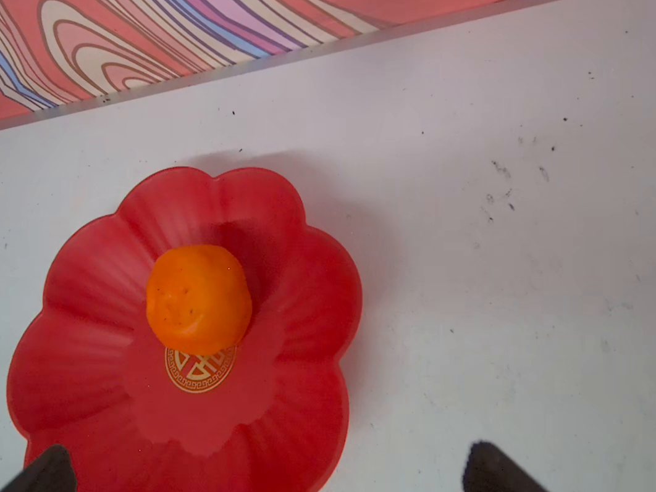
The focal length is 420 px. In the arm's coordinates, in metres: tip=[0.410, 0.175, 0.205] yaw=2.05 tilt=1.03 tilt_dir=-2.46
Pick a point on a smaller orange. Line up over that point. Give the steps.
Smaller orange: at (197, 291)
Where the gripper would land: (360, 481)
Error right in the image: about -0.085 m
Error up in the image: about 0.101 m
Image right, in the arm's axes = (cos(yaw), sin(yaw)) = (cos(2.05), sin(2.05)) = (-0.461, 0.887)
Image up, in the arm's axes = (-sin(yaw), cos(yaw)) = (-0.887, -0.461)
Move = error right * image right + error up * image up = -0.085 * (-0.461, 0.887) + 0.101 * (-0.887, -0.461) = (-0.050, -0.122) m
Target = tip + move = (0.410, 0.175) + (-0.050, -0.122) = (0.360, 0.053) m
Distance to move = sqrt((-0.050)^2 + (-0.122)^2) = 0.132 m
Lined up already (within 0.02 m)? 0.132 >= 0.02, so no
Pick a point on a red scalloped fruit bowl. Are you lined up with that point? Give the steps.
Red scalloped fruit bowl: at (206, 443)
Where the gripper would land: (360, 481)
Error right in the image: about -0.103 m
Error up in the image: about 0.022 m
Image right, in the arm's axes = (cos(yaw), sin(yaw)) = (cos(2.05), sin(2.05)) = (-0.461, 0.887)
Image up, in the arm's axes = (-sin(yaw), cos(yaw)) = (-0.887, -0.461)
Move = error right * image right + error up * image up = -0.103 * (-0.461, 0.887) + 0.022 * (-0.887, -0.461) = (0.028, -0.102) m
Target = tip + move = (0.410, 0.175) + (0.028, -0.102) = (0.438, 0.073) m
Distance to move = sqrt(0.028^2 + (-0.102)^2) = 0.106 m
Lined up (within 0.02 m)? 0.106 >= 0.02, so no
